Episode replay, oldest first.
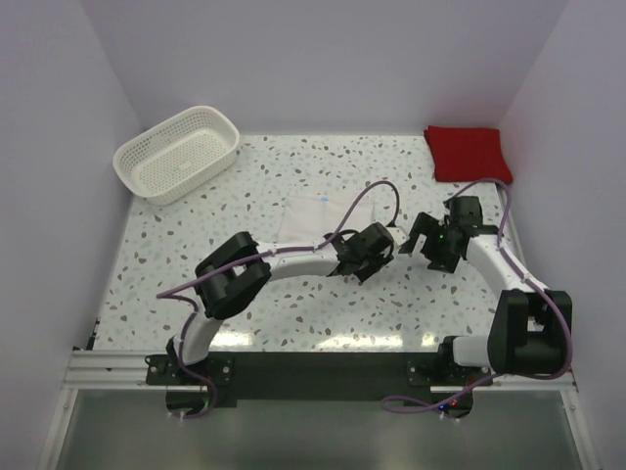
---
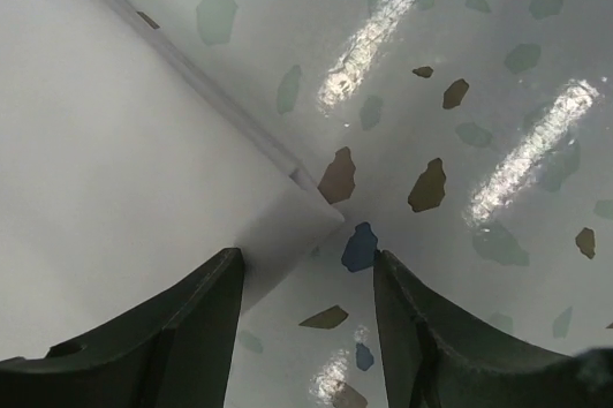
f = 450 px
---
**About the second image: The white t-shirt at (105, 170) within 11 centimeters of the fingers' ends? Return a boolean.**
true

